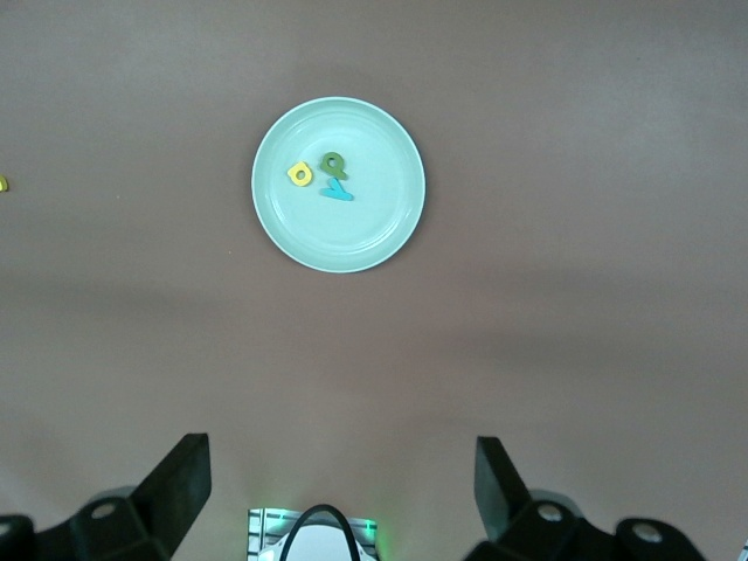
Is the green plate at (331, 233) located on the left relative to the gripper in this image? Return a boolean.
True
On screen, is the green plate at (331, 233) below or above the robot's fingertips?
Above.
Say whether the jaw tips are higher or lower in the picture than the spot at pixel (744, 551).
Higher.
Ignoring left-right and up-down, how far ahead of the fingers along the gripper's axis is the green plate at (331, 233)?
Approx. 40.2 cm.
